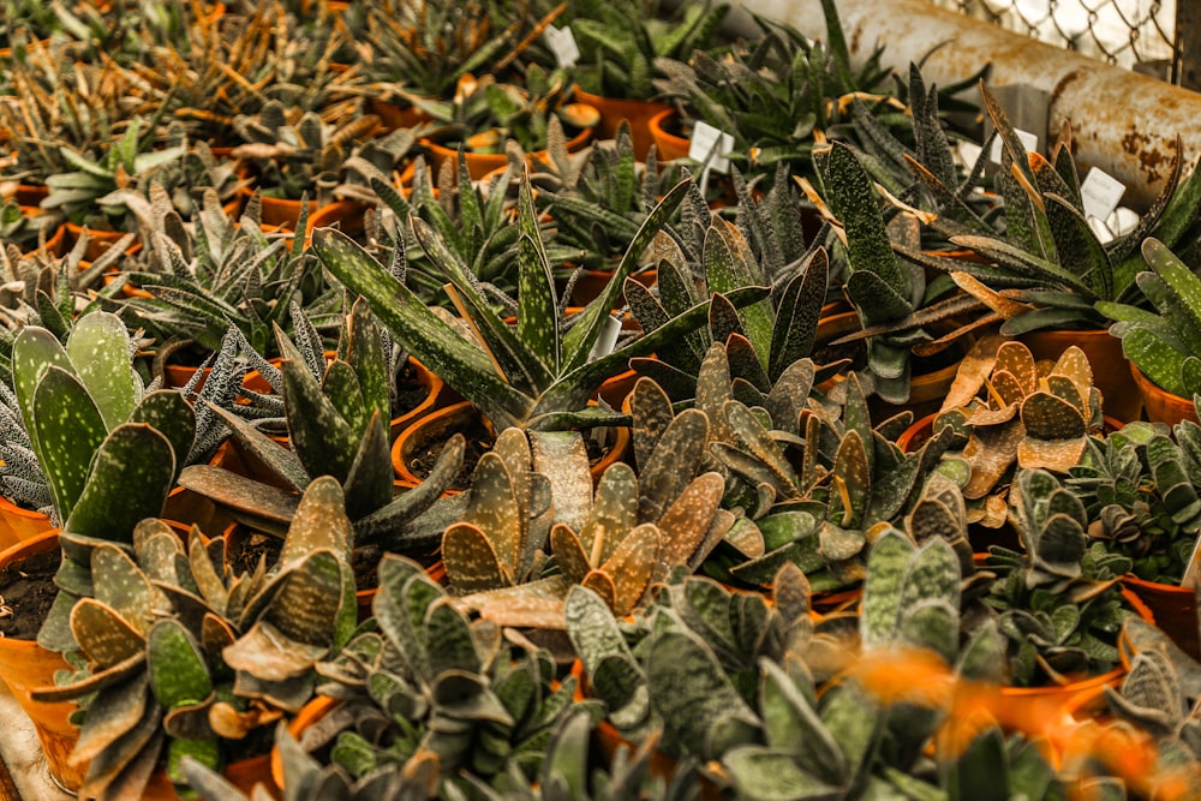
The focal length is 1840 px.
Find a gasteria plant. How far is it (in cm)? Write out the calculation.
Location: (523, 353)
Edges: (324, 263), (757, 299)
Size in pixels = sqrt((757 - 324)^2 + (299 - 263)^2) = 434 px
Real size ≈ 20.9 cm
Distance = focal length * real size / size in pixels = 1840 * 20.9 / 434 = 88.6 cm
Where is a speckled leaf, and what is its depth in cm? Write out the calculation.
Location: (65, 435)
Edges: (59, 368), (81, 532)
Size in pixels = sqrt((81 - 59)^2 + (532 - 368)^2) = 165 px
Real size ≈ 7.4 cm
Distance = focal length * real size / size in pixels = 1840 * 7.4 / 165 = 82.5 cm
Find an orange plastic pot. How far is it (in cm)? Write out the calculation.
Location: (459, 424)
Edges: (396, 438), (629, 443)
Size in pixels = sqrt((629 - 396)^2 + (443 - 438)^2) = 233 px
Real size ≈ 12.0 cm
Distance = focal length * real size / size in pixels = 1840 * 12.0 / 233 = 94.8 cm
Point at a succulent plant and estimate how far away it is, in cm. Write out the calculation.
Location: (225, 279)
Edges: (129, 264), (340, 296)
Size in pixels = sqrt((340 - 129)^2 + (296 - 264)^2) = 213 px
Real size ≈ 12.4 cm
Distance = focal length * real size / size in pixels = 1840 * 12.4 / 213 = 107.1 cm
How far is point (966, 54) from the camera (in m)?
1.215
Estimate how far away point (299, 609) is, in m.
0.759
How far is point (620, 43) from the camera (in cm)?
142.2
